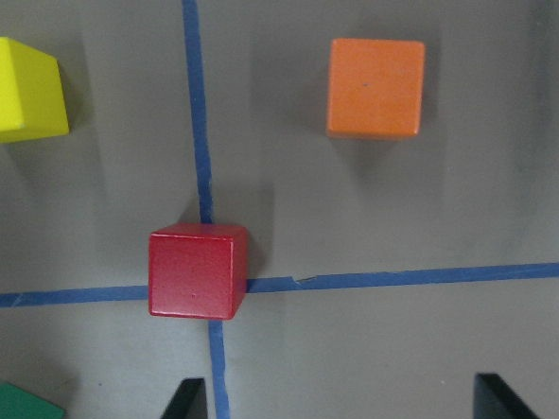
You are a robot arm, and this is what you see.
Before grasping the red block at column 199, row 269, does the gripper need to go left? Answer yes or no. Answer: yes
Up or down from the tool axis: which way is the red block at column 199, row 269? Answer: Move up.
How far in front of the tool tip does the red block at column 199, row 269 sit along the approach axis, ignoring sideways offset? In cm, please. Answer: It's 9.3 cm.
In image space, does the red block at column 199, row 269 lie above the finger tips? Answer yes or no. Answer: Yes.
